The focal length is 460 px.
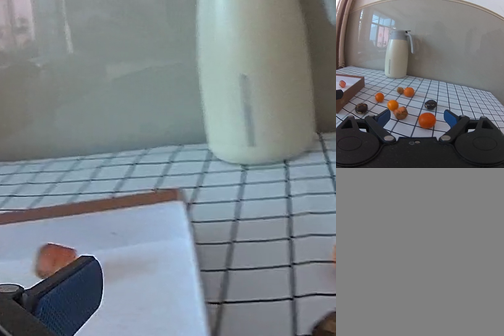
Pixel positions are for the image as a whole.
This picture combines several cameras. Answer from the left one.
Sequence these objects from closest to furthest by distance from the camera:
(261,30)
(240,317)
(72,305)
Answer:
(72,305) < (240,317) < (261,30)

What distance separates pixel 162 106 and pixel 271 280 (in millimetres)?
389

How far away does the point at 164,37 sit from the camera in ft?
2.046

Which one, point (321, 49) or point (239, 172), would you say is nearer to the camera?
point (239, 172)

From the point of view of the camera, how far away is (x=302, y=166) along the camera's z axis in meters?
0.500

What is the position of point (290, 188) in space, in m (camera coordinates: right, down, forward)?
(0.122, 0.021, 0.453)

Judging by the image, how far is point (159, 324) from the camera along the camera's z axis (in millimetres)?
284

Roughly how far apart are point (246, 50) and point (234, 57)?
1.5cm

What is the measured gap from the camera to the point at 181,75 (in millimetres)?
635

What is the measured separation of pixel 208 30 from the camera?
1.648 ft

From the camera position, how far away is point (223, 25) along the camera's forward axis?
0.487m

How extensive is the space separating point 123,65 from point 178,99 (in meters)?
0.094

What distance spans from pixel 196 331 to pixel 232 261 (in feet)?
0.282

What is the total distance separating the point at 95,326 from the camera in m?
0.291

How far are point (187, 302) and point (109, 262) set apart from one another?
89 millimetres

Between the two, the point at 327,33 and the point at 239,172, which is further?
the point at 327,33

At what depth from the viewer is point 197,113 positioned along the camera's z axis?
64.7 cm

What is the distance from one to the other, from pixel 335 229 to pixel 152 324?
17.2 cm

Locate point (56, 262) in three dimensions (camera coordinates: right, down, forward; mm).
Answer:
(-85, 70, 333)

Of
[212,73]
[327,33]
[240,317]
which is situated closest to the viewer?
[240,317]

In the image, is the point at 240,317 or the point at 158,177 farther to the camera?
the point at 158,177

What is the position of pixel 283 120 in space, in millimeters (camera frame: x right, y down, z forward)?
(128, -54, 503)

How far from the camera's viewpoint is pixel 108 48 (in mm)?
646
